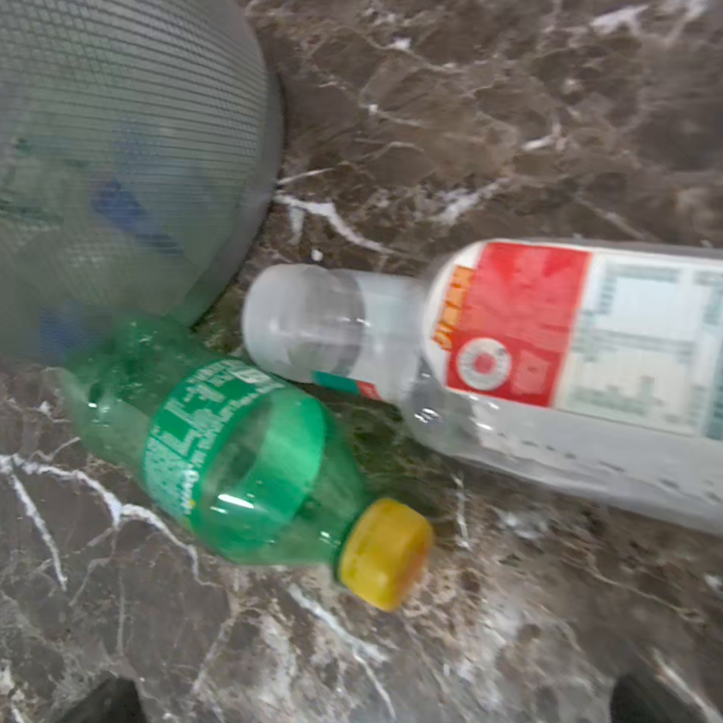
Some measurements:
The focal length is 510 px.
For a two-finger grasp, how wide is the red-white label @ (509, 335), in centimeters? roughly 2.9 centimeters
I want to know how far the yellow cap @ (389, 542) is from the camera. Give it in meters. 0.149 meters or so.
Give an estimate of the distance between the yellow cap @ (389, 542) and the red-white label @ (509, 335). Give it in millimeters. Around 65 millimeters, point to point.
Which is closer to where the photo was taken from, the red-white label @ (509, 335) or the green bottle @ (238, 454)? The red-white label is closer.
